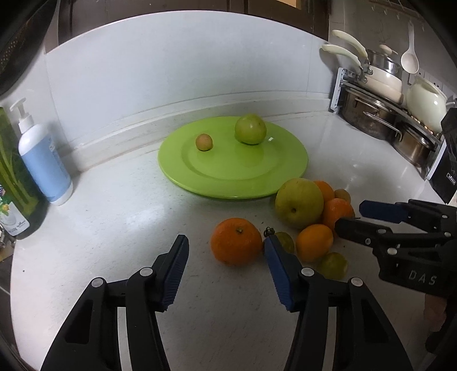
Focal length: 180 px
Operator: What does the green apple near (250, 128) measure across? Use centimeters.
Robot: 4.9
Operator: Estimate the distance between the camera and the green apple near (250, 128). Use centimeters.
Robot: 24.9
